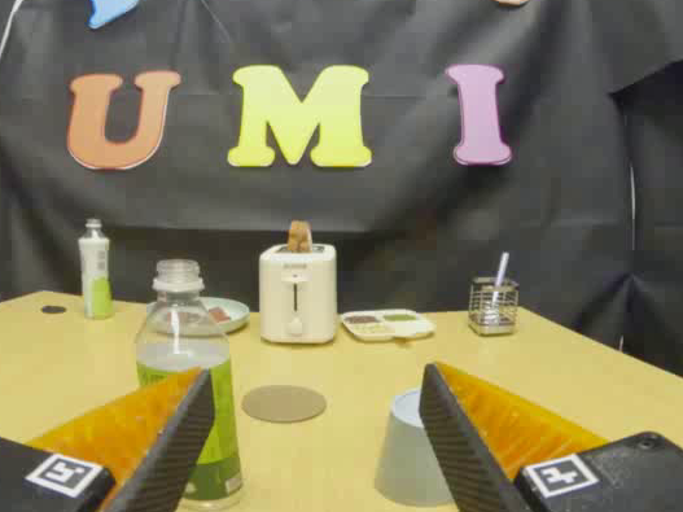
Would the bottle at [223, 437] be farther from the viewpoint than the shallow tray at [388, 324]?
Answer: no
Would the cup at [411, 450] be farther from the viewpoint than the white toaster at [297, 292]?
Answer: no
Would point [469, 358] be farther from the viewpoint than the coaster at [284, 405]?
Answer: yes
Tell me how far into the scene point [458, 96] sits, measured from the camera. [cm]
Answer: 92.7 cm or so.
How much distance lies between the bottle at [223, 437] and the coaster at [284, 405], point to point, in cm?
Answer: Around 20.9 cm.
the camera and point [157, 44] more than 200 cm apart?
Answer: no
